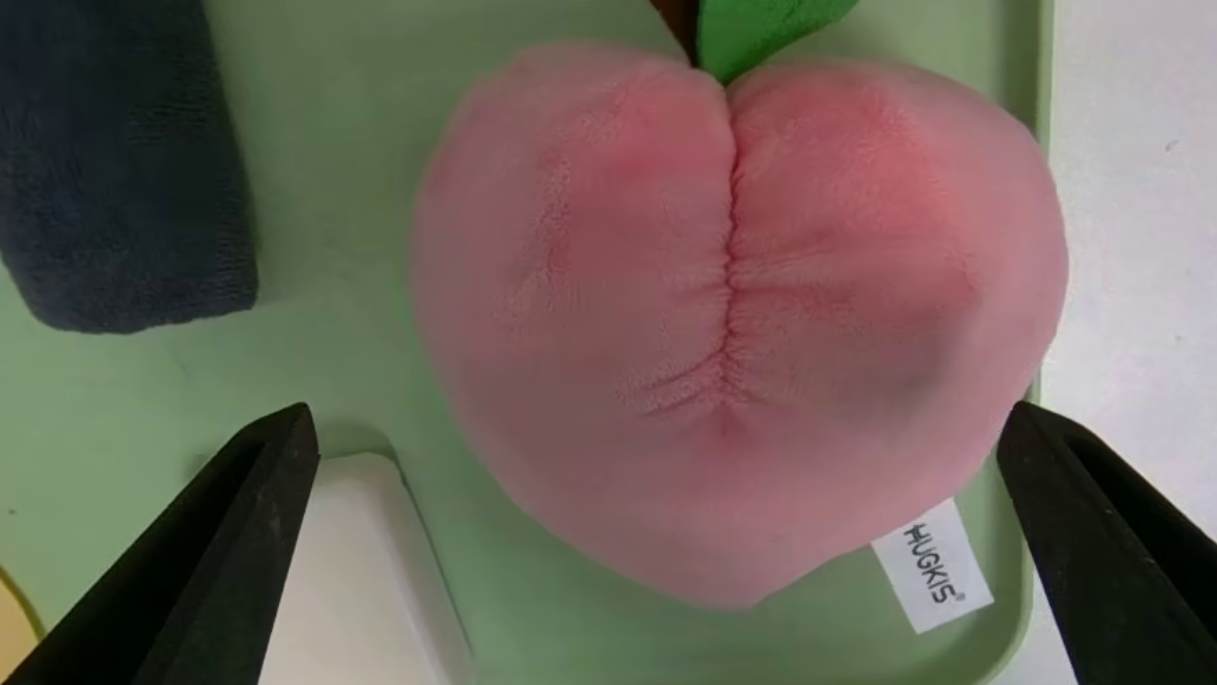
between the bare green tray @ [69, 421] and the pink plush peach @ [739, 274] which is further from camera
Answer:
bare green tray
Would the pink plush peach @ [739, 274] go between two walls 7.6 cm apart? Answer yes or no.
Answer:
No.
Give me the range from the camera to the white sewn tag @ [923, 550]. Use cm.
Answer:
24.2
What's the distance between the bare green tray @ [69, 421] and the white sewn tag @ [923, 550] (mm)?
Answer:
244
